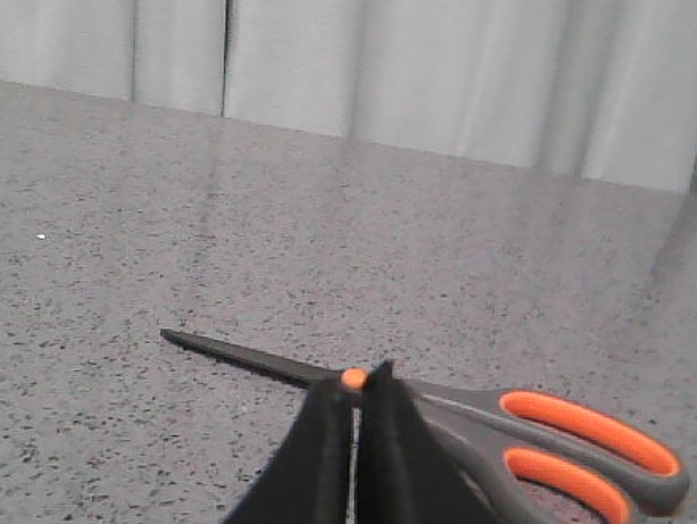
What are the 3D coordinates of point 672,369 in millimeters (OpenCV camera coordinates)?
(151, 50, 369)

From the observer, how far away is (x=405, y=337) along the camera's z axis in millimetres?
355

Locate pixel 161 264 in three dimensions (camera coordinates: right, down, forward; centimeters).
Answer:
(-9.1, 0.1, 38.1)

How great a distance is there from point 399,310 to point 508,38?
0.313 meters

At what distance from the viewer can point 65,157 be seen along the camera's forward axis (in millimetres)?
495

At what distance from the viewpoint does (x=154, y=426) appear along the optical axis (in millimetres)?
270

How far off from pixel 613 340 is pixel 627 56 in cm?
31.4

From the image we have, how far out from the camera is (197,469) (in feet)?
0.837

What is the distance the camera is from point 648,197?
62.7cm

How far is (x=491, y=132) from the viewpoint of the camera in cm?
63.5

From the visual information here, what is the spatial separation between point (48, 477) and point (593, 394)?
21.7 centimetres

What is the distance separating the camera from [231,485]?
0.251 meters

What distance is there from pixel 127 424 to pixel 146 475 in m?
0.026

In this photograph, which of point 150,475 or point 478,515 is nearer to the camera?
point 478,515

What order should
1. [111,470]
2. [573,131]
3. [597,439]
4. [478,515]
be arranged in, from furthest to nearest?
1. [573,131]
2. [597,439]
3. [111,470]
4. [478,515]

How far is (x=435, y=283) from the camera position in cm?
41.3

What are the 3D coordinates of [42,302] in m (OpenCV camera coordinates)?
(-0.128, 0.017, 0.332)

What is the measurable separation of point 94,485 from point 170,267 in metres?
0.153

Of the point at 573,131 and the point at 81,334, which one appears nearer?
the point at 81,334

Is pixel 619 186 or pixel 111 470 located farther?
pixel 619 186

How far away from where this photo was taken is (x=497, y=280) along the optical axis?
43.0cm

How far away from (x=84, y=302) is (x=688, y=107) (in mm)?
510

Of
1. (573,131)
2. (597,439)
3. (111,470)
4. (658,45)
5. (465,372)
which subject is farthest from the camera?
(573,131)
